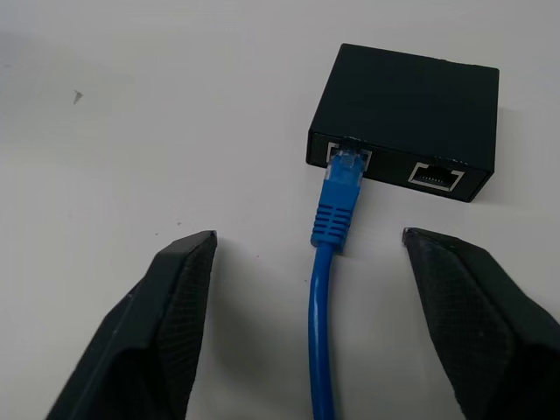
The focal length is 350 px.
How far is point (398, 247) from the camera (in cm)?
10.9
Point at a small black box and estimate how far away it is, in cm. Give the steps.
Position in the image: (399, 95)
Endpoints: (318, 107), (495, 137)
Size in the image = sqrt((495 - 318)^2 + (137 - 107)^2) = 180 px
Actual size ≈ 5.5 cm
Distance = focal length * actual size / size in the image = 350 * 5.5 / 180 = 10.7 cm
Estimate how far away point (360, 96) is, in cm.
11.4
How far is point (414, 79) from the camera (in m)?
0.117
